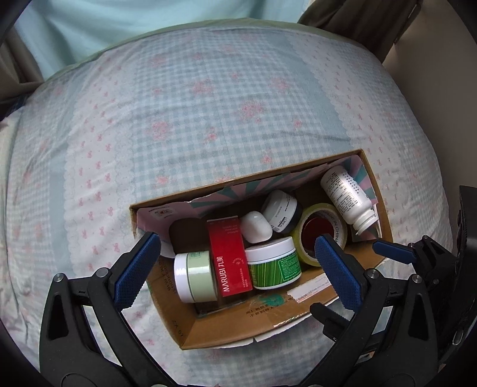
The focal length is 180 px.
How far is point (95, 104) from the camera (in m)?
0.294
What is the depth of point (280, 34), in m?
0.410
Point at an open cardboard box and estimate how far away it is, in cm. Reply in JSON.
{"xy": [244, 327], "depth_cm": 15.8}
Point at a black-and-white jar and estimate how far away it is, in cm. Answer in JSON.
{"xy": [280, 211], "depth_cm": 23.0}
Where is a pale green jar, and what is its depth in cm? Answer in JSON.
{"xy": [195, 275], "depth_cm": 18.1}
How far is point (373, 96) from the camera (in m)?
0.394
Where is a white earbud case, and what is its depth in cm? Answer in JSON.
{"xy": [256, 226], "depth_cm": 22.7}
